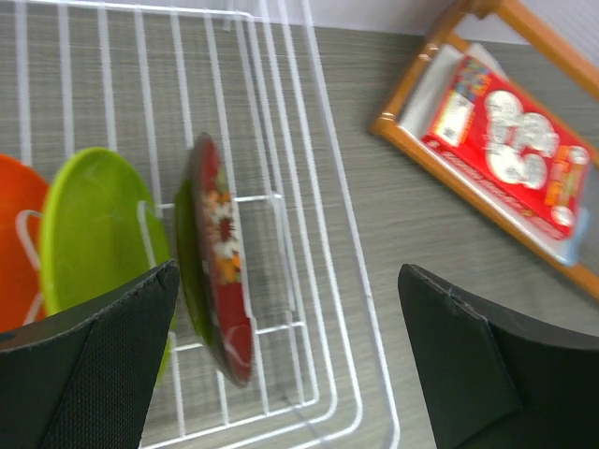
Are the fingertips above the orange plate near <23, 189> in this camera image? No
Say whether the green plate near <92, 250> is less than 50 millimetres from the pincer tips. No
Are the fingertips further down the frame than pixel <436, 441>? No
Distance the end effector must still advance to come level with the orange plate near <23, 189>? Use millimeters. Approximately 77 millimetres
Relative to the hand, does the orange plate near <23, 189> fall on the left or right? Left
